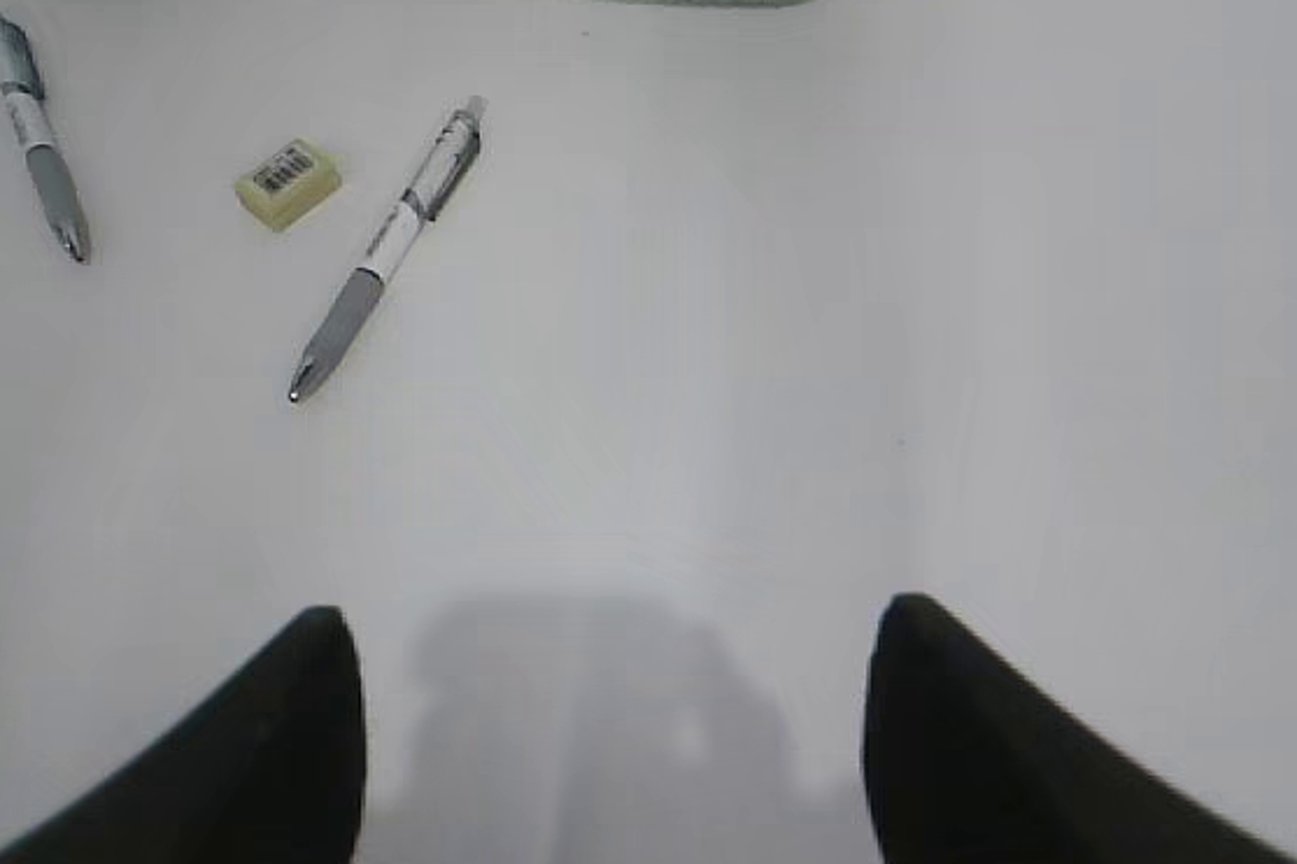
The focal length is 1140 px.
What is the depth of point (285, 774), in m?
0.10
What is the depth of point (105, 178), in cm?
43.0
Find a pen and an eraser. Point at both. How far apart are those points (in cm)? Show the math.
Pen: at (390, 245), depth ≈ 40.5 cm
Eraser: at (282, 185), depth ≈ 41.4 cm
Offset in the image plane ≈ 4.7 cm
Depth offset = 41.4 − 40.5 = 0.9 cm
Total distance = √(offset in the image plane² + depth offset²) = √(4.7² + 0.9²) = 4.8 cm
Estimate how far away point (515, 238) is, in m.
0.42
